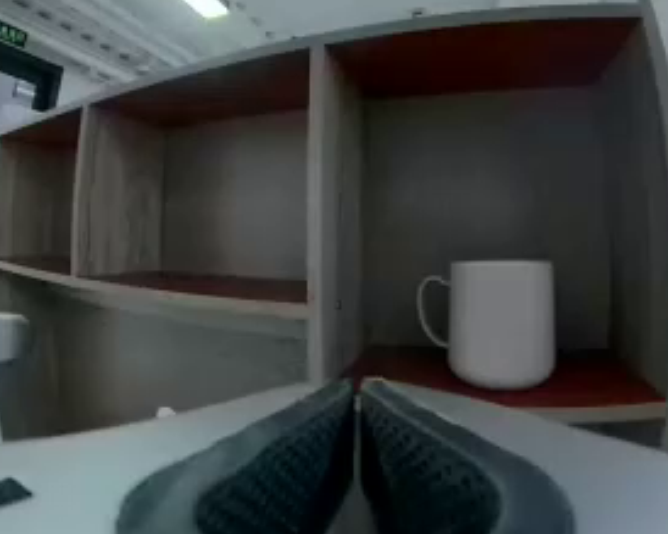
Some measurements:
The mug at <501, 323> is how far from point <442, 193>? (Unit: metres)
0.161 metres
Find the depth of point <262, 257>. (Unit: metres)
0.447 metres
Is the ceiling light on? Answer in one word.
Yes
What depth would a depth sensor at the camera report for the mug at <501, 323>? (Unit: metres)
0.251 metres
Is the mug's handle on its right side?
No, the mug's handle is on its left side as seen here.
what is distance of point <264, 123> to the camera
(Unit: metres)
0.432 metres
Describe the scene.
A gripper with dark, textured fingers points toward a grey wooden shelf unit with reddish surfaces inside its compartments. A white mug sits in the right compartment, while the compartments to the left look empty. A white surface lies below, and a lit ceiling light and a green sign are visible at the top left.
